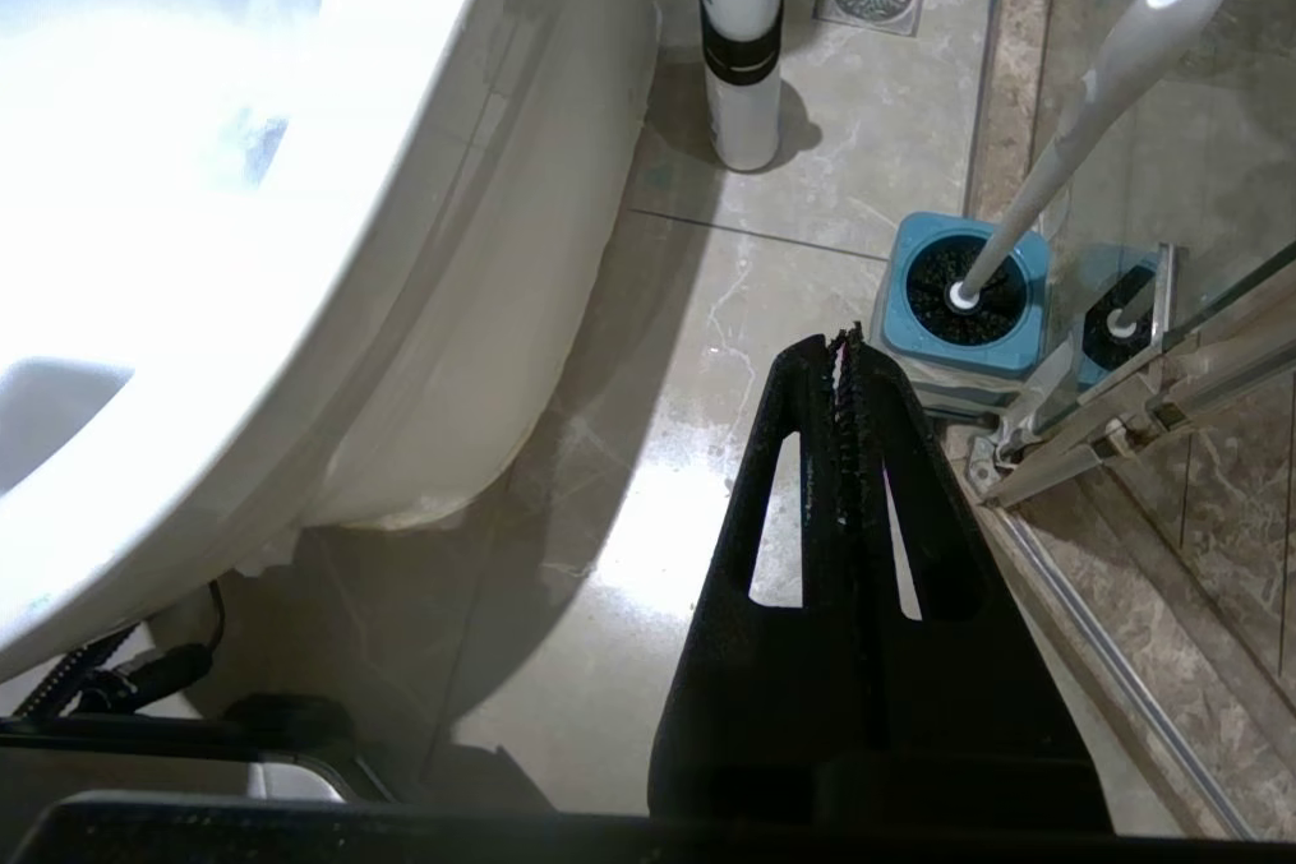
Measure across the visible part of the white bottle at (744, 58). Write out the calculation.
True size ≈ 5.5 cm
Opposite edges: (705, 58), (779, 58)
Size in pixels = 779 - 705 = 74 px
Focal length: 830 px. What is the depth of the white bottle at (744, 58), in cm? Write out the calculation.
Distance from the camera = focal length · true size / size in pixels = 830 · 5.5 / 74 = 61.7 cm
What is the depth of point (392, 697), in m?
0.64
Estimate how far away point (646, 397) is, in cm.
70.0
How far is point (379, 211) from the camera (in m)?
0.30
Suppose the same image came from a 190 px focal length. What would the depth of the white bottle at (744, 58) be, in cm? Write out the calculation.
Distance from the camera = focal length · true size / size in pixels = 190 · 5.5 / 74 = 14.1 cm
